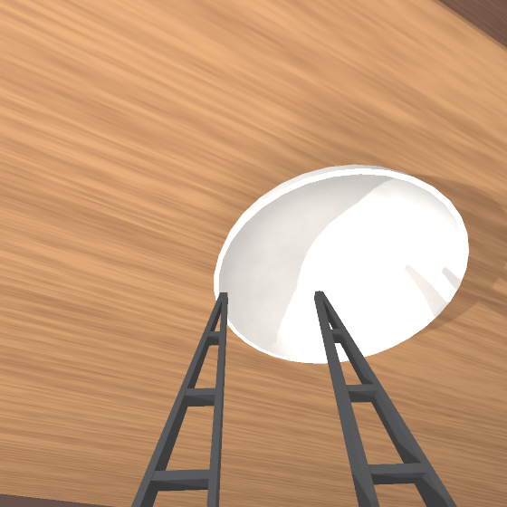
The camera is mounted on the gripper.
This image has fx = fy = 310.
From the tips of the fingers, how far is it to the bowl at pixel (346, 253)?
[A] 0.214 m
[B] 0.323 m
[C] 0.142 m
Answer:
[C]
Which way is pixel (473, 310), left or right of the gripper jaws?
[A] left
[B] right
Answer:
[B]
Tell me the gap between the fingertips and pixel (309, 130).
[A] 0.196 m
[B] 0.049 m
[C] 0.123 m
[D] 0.078 m
Answer:
[C]
Do we move right or left to line up with pixel (148, 316)?
[A] left
[B] right
Answer:
[A]
Report the distance pixel (148, 316) lies ahead of the fingertips along the gripper's heading.
[A] 0.195 m
[B] 0.103 m
Answer:
[B]
